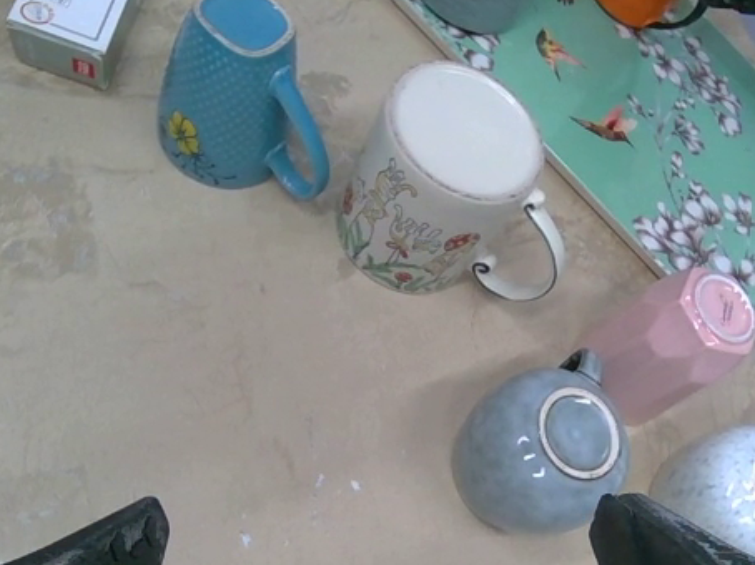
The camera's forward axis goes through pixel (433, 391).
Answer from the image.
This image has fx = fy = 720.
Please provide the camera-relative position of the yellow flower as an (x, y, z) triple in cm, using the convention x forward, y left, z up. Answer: 42.5, 15.1, 15.9
